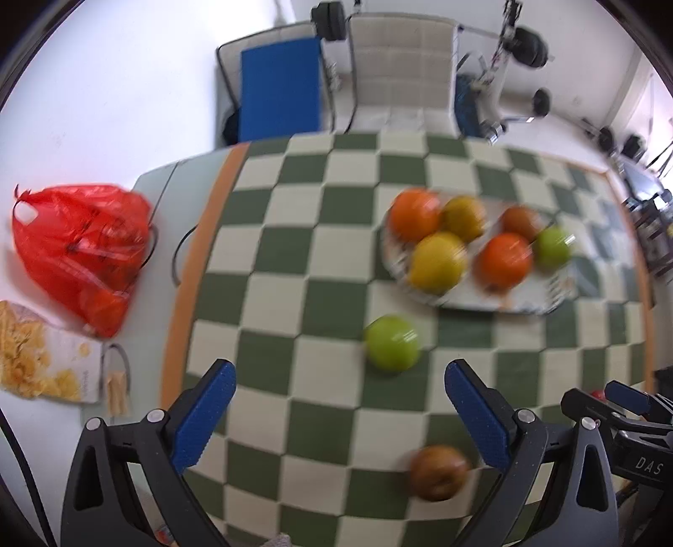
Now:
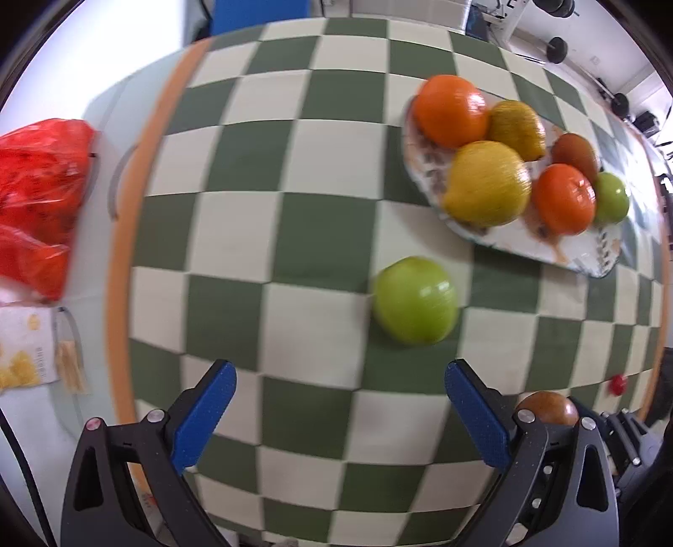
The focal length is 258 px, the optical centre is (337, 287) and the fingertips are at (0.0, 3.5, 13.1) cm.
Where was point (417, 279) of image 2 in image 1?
[389, 329]
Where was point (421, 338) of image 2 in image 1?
[395, 368]
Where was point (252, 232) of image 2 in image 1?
[287, 303]
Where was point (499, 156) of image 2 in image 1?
[440, 245]
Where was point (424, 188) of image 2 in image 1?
[396, 271]
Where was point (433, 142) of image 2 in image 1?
[403, 239]
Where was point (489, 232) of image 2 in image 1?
[444, 295]
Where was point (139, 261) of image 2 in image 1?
[199, 317]
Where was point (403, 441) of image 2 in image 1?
[395, 449]
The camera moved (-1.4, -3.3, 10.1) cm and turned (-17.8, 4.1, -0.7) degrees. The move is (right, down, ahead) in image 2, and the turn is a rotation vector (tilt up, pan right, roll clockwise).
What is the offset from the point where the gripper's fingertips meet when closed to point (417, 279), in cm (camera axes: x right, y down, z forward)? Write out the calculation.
Same point in image 1: (389, 329)
Lens distortion: small
Corrected for the turn = (389, 329) rotated by (17.8, -4.1, 0.7) degrees = (370, 249)
Disparity in x = 370 - 417 = -47 px
Pixels from centre = 370 - 337 = 33 px
Depth = (focal length × move right - pixels from centre × move ahead) / disparity = (258 × (-1.4) - 33 × 10.1) / (-47) = (-361.2 - 333.3) / (-47) = -694.5 / (-47) = 14.8 cm
Right of the camera = (x - centre x) × depth / focal length = (417 - 337) × 14.8 / 258 = 4.6 cm
Down from the camera = (y - centre y) × depth / focal length = (279 - 287) × 14.8 / 258 = -0.5 cm
From the fingertips = (right, down, depth) - fingertips = (4.6, -0.5, 14.8) - (0.0, 3.5, 13.1) = (4.6, -4.0, 1.7) cm
Would the fingertips close on that exact spot? no
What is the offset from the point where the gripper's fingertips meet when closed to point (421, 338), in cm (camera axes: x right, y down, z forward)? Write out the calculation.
Same point in image 1: (395, 368)
Lens distortion: small
Corrected for the turn = (395, 368) rotated by (17.8, -4.1, 0.7) degrees = (373, 285)
Disparity in y = 285 - 338 = -53 px
Pixels from centre = 285 - 287 = -2 px
Depth = (focal length × move down - pixels from centre × move ahead) / disparity = (258 × (-3.3) - (-2) × 10.1) / (-53) = (-851.4 - (-20.2)) / (-53) = -831.2 / (-53) = 15.7 cm
Right of the camera ≈ 5.4 cm
Down from the camera ≈ 3.3 cm
From the fingertips = (right, down, depth) - fingertips = (5.4, 3.3, 15.7) - (0.0, 3.5, 13.1) = (5.4, -0.2, 2.6) cm
Would the fingertips close on that exact spot? no
